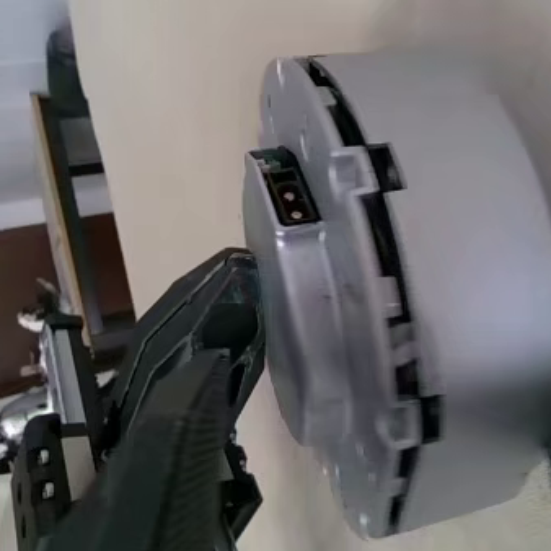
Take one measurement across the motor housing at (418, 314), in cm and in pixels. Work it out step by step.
Real span ≈ 7.4 cm
Edges: (373, 56), (454, 515)
Span in pixels = √((454 - 373)² + (515 - 56)²) = 466 px
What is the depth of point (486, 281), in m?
0.086
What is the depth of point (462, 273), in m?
0.086
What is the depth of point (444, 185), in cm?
8.9
